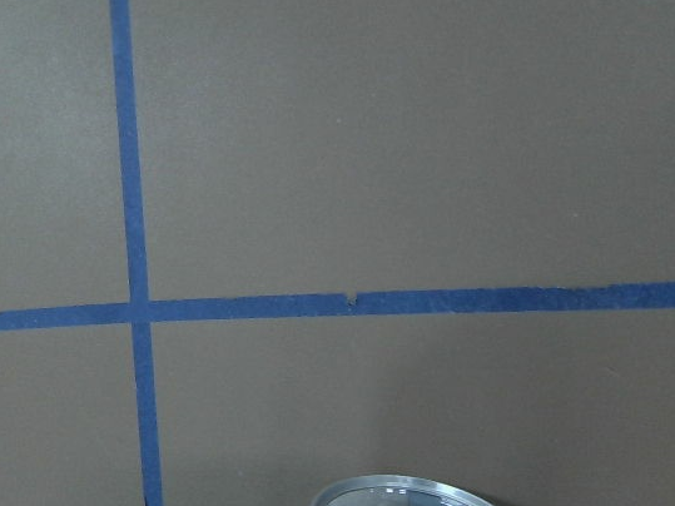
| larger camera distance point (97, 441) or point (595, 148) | point (97, 441) |
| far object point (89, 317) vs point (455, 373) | point (89, 317) |
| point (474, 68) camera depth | 9.4 in |
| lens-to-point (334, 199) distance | 10.0 in |
